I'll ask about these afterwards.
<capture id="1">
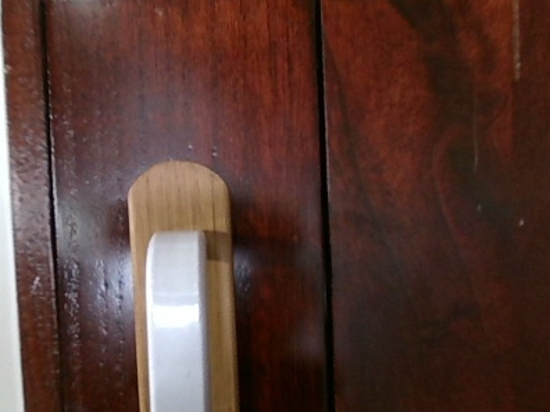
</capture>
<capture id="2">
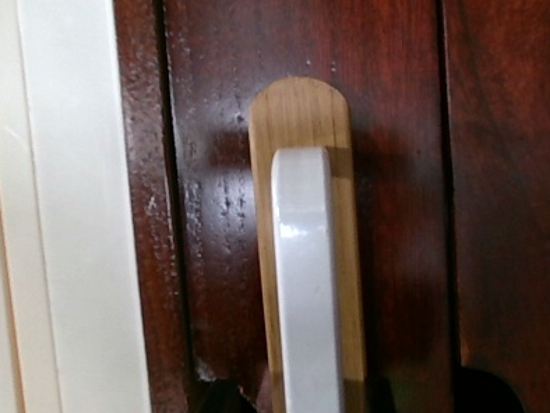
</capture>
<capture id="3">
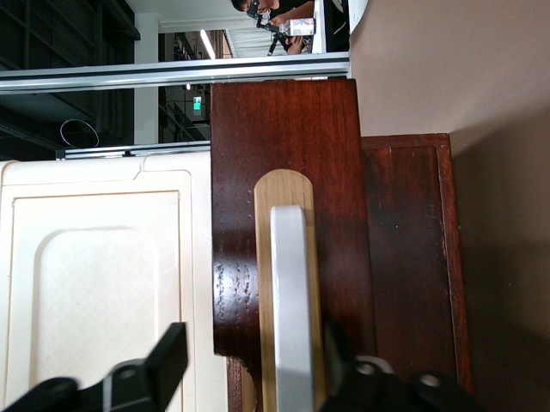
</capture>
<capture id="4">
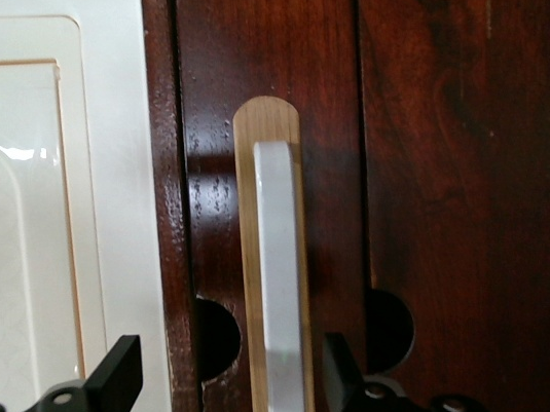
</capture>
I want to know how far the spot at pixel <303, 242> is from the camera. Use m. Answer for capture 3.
0.131
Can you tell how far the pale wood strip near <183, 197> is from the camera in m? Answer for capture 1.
0.153
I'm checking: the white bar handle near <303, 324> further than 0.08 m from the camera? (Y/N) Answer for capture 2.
Y
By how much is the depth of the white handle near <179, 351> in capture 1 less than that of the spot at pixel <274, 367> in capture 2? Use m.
0.034
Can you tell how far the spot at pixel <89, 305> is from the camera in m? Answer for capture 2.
0.171
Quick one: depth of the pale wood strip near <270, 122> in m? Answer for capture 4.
0.170
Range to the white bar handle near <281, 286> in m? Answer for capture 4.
0.149
